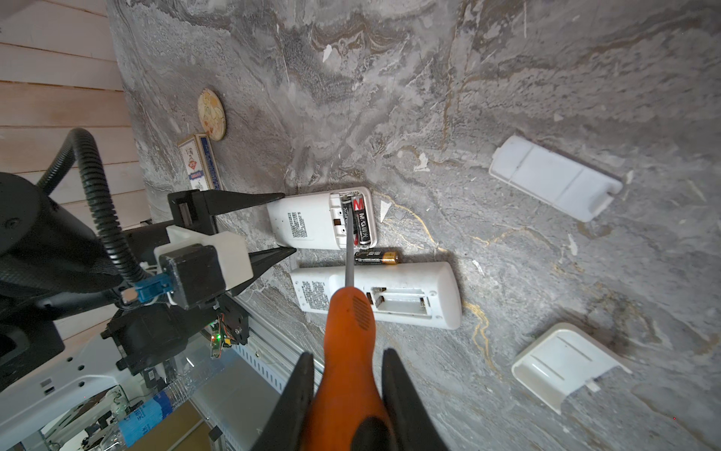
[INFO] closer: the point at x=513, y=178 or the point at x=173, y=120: The point at x=513, y=178
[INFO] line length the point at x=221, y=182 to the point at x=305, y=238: 7.0 in
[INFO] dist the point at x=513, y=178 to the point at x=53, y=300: 13.4 in
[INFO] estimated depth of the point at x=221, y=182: 14.0 in
